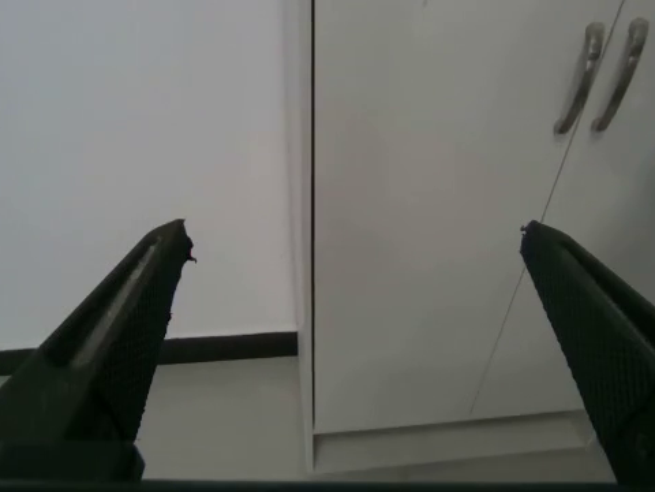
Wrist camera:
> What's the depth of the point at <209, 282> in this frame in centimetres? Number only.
90.2
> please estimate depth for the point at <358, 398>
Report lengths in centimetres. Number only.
70.9
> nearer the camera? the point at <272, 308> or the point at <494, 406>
point at <494, 406>
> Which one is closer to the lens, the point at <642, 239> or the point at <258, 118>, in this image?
point at <642, 239>
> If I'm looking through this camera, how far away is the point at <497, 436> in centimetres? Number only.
92.6
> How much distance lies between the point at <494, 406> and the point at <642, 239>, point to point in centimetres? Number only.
37.8
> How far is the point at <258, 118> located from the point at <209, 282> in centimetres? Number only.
35.7
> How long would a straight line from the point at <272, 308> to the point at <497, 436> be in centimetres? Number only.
55.3
